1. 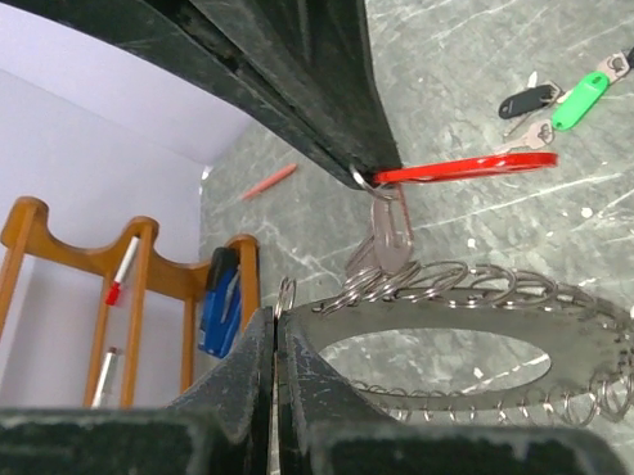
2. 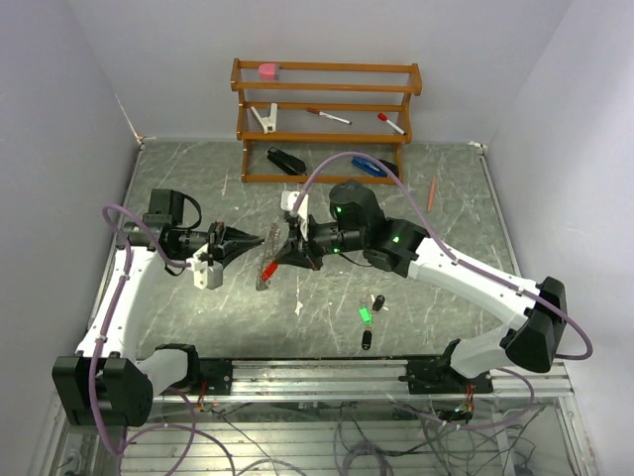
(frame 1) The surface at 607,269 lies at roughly 350 mm from the camera.
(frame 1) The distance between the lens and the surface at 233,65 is 132 mm.
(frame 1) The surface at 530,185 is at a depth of 420 mm.
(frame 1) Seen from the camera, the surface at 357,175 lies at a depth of 137 mm.
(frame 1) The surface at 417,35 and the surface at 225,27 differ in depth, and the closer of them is the surface at 225,27.
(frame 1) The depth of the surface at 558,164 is 407 mm.
